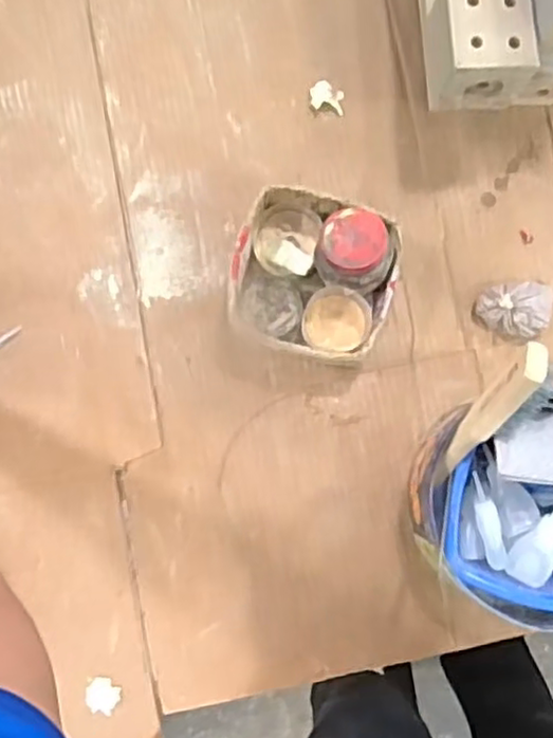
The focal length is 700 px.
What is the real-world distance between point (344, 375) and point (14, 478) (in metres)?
0.303

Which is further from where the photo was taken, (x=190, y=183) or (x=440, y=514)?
(x=190, y=183)

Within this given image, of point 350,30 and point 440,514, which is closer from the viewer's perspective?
point 440,514

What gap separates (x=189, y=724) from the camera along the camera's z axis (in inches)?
48.49

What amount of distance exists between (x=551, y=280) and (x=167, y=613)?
0.461 m

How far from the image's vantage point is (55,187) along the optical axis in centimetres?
64.6

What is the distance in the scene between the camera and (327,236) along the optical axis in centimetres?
55.7

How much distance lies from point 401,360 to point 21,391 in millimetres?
341

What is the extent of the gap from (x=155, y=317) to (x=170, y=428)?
0.102 meters

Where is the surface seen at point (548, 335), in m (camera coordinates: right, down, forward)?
(0.255, -0.031, 0.647)

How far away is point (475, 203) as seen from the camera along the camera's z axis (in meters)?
0.655

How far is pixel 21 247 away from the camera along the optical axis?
641mm

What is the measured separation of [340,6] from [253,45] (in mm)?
96

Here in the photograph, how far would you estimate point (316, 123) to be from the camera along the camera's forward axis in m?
0.660

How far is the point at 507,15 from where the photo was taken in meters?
0.528

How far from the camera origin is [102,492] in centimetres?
62.1

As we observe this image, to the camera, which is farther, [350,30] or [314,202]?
[350,30]

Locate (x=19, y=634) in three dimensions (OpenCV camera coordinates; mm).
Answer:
(-125, 130, 348)

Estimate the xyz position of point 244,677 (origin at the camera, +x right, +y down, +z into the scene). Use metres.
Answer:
(-0.027, 0.266, 0.605)

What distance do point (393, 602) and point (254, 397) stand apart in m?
0.219

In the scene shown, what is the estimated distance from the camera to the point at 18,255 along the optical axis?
0.641 m
